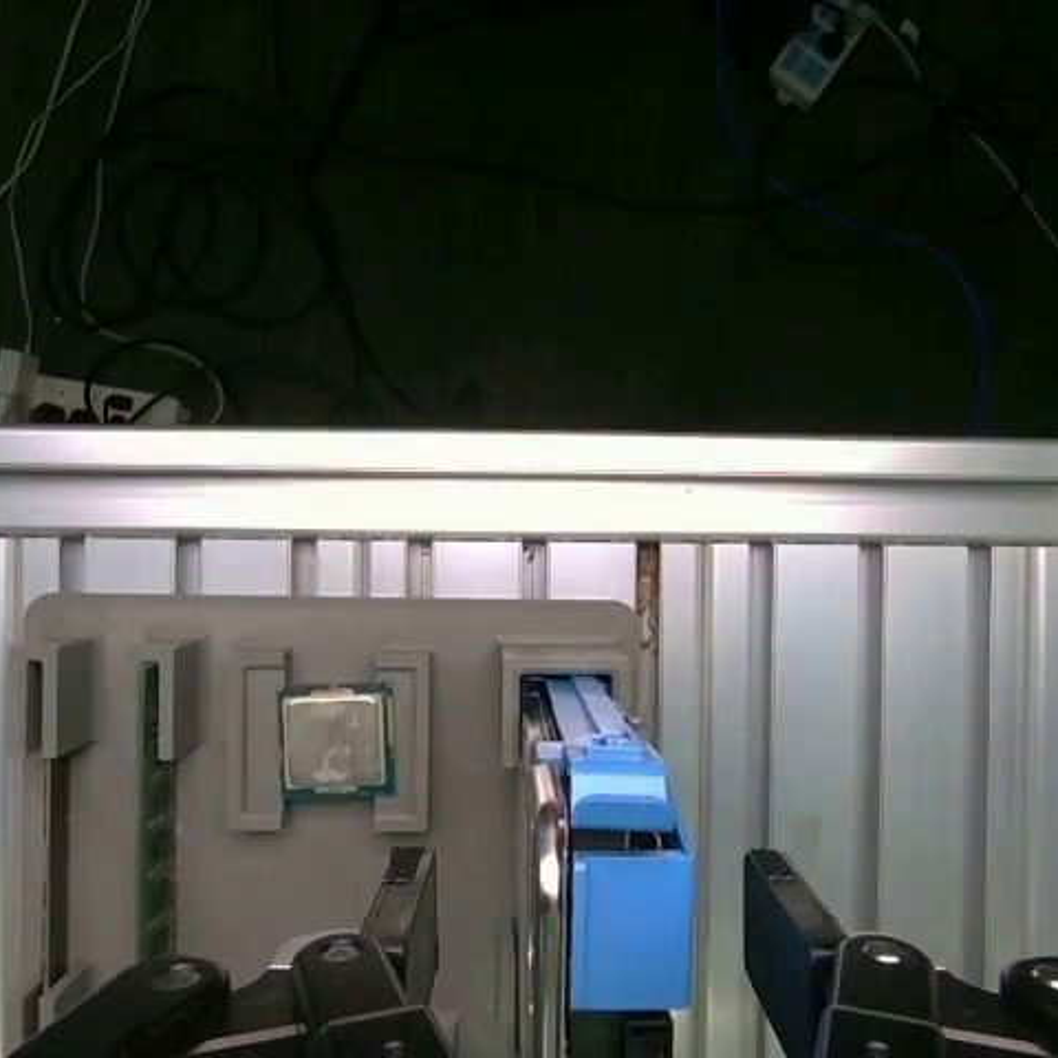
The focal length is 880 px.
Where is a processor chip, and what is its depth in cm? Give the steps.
Position in the image: (336, 754)
Opposite edges: (334, 686), (338, 793)
Span in pixels = √((338 − 334)² + (793 − 686)²) = 107 px
Physical span ≈ 3.5 cm
Distance = focal length × physical span ÷ span in pixels = 880 × 3.5 ÷ 107 = 28.8 cm
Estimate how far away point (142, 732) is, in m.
0.263
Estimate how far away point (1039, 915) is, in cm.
30.9
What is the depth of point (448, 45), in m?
1.105
